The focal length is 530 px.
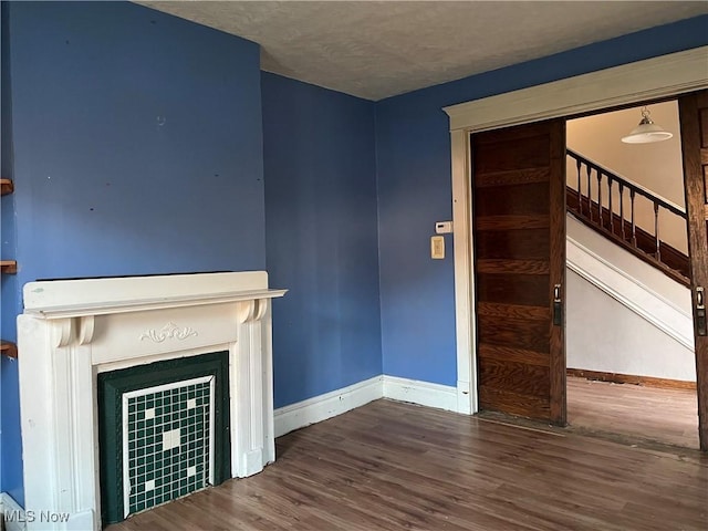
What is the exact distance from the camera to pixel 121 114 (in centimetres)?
260

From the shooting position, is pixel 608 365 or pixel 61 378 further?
pixel 608 365

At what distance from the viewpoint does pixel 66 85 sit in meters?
2.42

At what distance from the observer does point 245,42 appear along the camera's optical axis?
124 inches

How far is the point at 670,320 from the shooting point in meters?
4.85

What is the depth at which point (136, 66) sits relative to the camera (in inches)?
105

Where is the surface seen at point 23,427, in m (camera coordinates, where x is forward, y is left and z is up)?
(2.32, 1.44, -0.71)

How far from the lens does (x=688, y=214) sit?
3.21 m

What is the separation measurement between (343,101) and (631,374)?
3.68 m

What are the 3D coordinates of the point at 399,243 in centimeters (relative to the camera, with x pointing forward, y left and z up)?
(447, -39, 18)

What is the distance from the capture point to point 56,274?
7.78 feet

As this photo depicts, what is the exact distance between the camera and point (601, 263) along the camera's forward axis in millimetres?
5277

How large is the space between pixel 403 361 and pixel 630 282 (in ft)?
7.90

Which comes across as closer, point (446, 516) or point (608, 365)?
point (446, 516)

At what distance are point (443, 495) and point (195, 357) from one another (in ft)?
4.88

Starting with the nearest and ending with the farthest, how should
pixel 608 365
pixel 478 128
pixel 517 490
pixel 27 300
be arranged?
pixel 27 300 < pixel 517 490 < pixel 478 128 < pixel 608 365

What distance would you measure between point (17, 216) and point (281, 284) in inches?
71.4

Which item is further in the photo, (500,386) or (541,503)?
(500,386)

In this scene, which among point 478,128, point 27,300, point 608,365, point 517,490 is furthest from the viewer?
point 608,365

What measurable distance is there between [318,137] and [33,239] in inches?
88.8

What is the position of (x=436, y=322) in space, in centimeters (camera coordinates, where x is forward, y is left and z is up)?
(426, -66, -46)

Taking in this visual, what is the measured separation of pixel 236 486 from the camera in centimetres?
291

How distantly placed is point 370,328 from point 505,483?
1.87 meters
